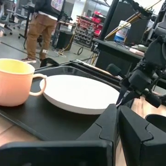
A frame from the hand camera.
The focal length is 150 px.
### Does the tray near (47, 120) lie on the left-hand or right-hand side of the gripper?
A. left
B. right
A

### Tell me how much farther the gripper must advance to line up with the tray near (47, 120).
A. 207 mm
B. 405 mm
A

